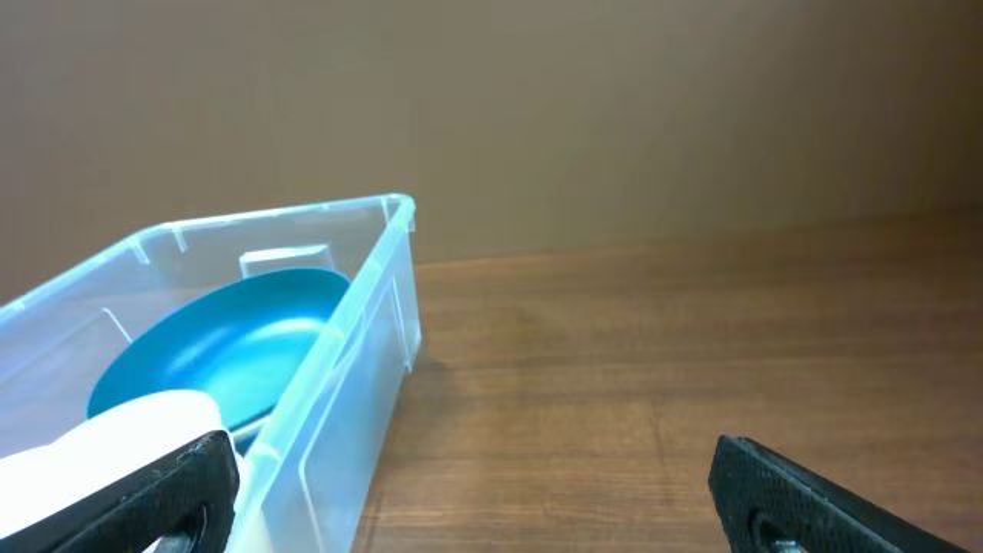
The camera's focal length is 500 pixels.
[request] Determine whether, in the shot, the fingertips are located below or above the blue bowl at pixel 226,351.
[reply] below
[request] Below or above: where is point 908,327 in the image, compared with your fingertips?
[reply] above
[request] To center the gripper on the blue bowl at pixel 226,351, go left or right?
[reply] left
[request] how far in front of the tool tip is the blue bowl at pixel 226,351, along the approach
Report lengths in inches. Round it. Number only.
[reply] 12
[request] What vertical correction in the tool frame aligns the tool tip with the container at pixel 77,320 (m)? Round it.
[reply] 0.12 down
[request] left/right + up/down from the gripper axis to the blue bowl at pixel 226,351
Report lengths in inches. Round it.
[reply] 9 left, 7 down
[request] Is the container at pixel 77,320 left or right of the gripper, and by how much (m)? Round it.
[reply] 0.32 left
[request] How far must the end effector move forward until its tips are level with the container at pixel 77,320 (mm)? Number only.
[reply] 259
